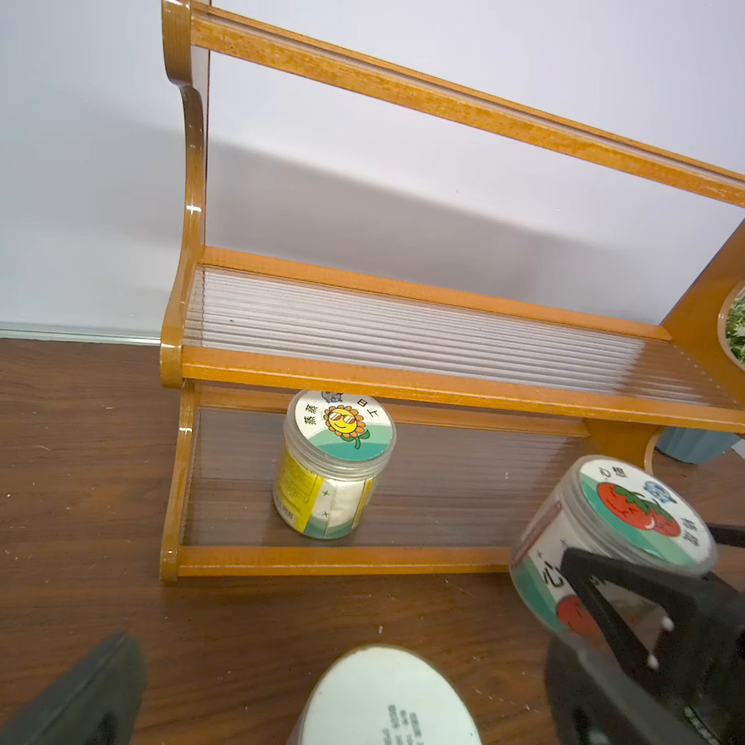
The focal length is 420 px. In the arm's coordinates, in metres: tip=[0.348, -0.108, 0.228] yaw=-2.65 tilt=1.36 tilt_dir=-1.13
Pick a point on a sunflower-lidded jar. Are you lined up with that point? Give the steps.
Sunflower-lidded jar: at (333, 464)
Going straight down, the gripper lands: below the image
Error right in the image ≈ 0.023 m
Error up in the image ≈ 0.155 m
Image right, in the arm's axes = (cos(yaw), sin(yaw)) = (cos(-2.65), sin(-2.65)) = (-0.882, -0.472)
Image up, in the arm's axes = (-sin(yaw), cos(yaw)) = (0.472, -0.882)
Move = error right × image right + error up × image up = 0.023 × (-0.882, -0.472) + 0.155 × (0.472, -0.882) = (0.053, -0.148) m
Target = tip + move = (0.348, -0.108) + (0.053, -0.148) = (0.401, -0.256) m
Distance to move = √(0.053² + (-0.148)²) = 0.157 m
Lined up (within 0.02 m)? 0.157 ≥ 0.02, so no
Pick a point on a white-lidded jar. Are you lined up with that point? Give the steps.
White-lidded jar: at (386, 700)
Going straight down, the gripper lands: below the image
Error right in the image ≈ 0.049 m
Error up in the image ≈ 0.026 m
Image right, in the arm's axes = (cos(yaw), sin(yaw)) = (cos(-2.65), sin(-2.65)) = (-0.882, -0.472)
Image up, in the arm's axes = (-sin(yaw), cos(yaw)) = (0.472, -0.882)
Move = error right × image right + error up × image up = 0.049 × (-0.882, -0.472) + 0.026 × (0.472, -0.882) = (-0.031, -0.046) m
Target = tip + move = (0.348, -0.108) + (-0.031, -0.046) = (0.317, -0.154) m
Distance to move = √((-0.031)² + (-0.046)²) = 0.055 m
Lined up (within 0.02 m)? 0.055 ≥ 0.02, so no
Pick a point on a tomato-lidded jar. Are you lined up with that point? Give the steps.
Tomato-lidded jar: at (631, 515)
Going straight down, the gripper lands: below the image
Error right in the image ≈ 0.201 m
Error up in the image ≈ 0.116 m
Image right, in the arm's axes = (cos(yaw), sin(yaw)) = (cos(-2.65), sin(-2.65)) = (-0.882, -0.472)
Image up, in the arm's axes = (-sin(yaw), cos(yaw)) = (0.472, -0.882)
Move = error right × image right + error up × image up = 0.201 × (-0.882, -0.472) + 0.116 × (0.472, -0.882) = (-0.123, -0.197) m
Target = tip + move = (0.348, -0.108) + (-0.123, -0.197) = (0.225, -0.305) m
Distance to move = √((-0.123)² + (-0.197)²) = 0.232 m
Lined up (within 0.02 m)? 0.232 ≥ 0.02, so no
